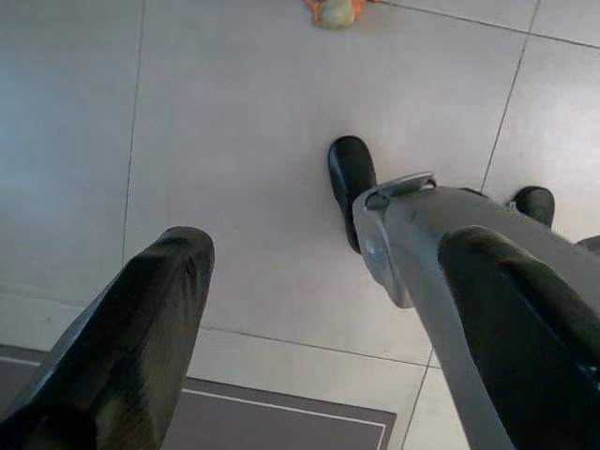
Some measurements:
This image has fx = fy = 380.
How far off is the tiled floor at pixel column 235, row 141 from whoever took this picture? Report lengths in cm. 58.5 centimeters.
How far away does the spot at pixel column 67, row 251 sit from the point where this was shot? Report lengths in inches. I'd estimate 25.2 inches.
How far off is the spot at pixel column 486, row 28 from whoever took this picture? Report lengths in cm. Approximately 54.1 centimeters.
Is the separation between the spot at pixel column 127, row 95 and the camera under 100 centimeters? Yes
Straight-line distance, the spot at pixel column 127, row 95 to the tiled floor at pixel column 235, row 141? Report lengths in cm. Straight line: 17.4 centimeters.
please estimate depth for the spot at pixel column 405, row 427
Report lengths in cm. The depth is 69.6 centimeters.
